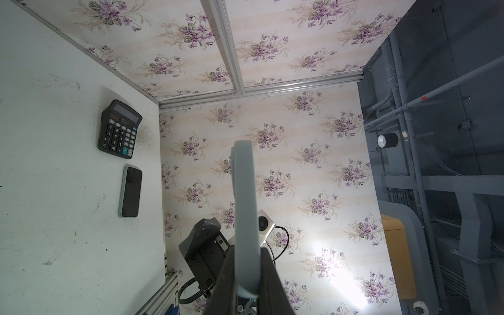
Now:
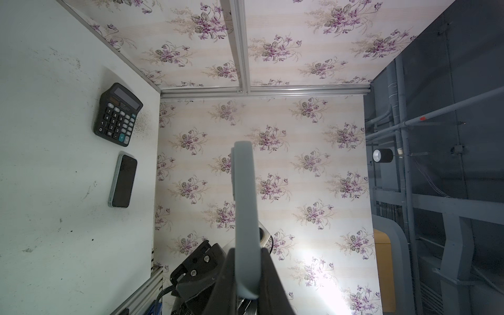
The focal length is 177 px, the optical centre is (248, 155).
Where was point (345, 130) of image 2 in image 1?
[343, 119]
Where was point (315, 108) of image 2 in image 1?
[310, 101]
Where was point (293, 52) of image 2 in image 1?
[281, 49]
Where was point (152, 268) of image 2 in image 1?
[166, 273]
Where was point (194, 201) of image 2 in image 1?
[200, 205]
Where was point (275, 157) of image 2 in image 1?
[275, 153]
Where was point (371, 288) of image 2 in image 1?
[384, 273]
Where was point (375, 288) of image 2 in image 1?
[388, 273]
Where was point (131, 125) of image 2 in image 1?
[133, 138]
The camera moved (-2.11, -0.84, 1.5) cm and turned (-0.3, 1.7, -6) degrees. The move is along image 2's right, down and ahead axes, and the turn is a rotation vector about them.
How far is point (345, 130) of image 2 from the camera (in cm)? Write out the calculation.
Match in image 1: (343, 119)
Lens distortion: small
Without the rotation = (343, 119) rotated by (0.3, -1.7, 6) degrees = (340, 128)
Shift in x = 340 - 345 = -5 px, too small to triangulate
Depth: about 82.3 cm
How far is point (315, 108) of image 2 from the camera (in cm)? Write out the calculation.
Match in image 1: (310, 101)
Lens distortion: small
Without the rotation = (310, 101) rotated by (0.3, -1.7, 6) degrees = (310, 107)
Shift in x = 310 - 315 = -5 px, too small to triangulate
Depth: about 83.4 cm
